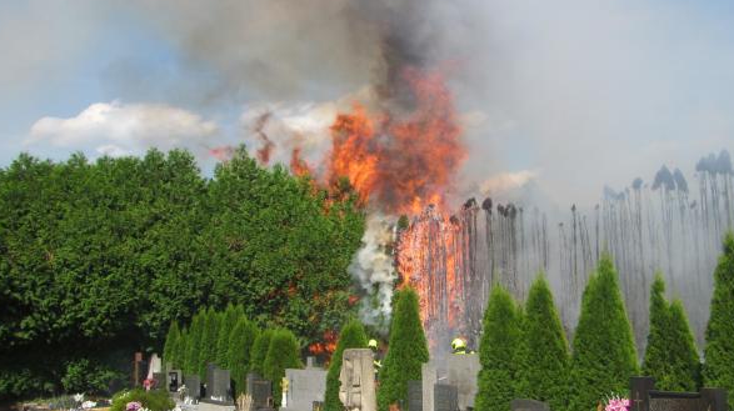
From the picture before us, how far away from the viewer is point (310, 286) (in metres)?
40.5

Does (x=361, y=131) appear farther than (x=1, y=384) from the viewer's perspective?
Yes

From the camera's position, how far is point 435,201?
55.7 m

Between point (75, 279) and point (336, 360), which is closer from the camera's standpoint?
point (336, 360)

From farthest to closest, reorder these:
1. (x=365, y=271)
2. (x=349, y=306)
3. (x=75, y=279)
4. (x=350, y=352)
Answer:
1. (x=365, y=271)
2. (x=349, y=306)
3. (x=75, y=279)
4. (x=350, y=352)

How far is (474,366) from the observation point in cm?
1984

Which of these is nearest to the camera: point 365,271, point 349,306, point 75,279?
point 75,279

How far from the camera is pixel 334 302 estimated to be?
41.7 m

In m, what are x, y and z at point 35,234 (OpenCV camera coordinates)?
(-14.86, 1.30, 34.89)

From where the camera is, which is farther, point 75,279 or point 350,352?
point 75,279

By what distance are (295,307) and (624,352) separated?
92.2 ft

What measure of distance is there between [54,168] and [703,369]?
109 ft

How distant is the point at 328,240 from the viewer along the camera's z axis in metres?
41.6

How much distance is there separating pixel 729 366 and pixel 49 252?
30.6 metres

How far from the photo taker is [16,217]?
34.8m

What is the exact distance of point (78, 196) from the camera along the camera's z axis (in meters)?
36.4

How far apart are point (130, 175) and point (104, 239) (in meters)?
4.84

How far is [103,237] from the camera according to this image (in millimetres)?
35515

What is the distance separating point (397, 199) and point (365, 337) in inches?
1403

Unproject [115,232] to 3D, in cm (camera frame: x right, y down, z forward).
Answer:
(-1176, 130, 3626)

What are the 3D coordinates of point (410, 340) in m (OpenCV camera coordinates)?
(1.18, 3.64, 20.41)

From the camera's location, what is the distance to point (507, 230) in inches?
1720

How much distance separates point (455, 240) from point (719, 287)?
3628cm
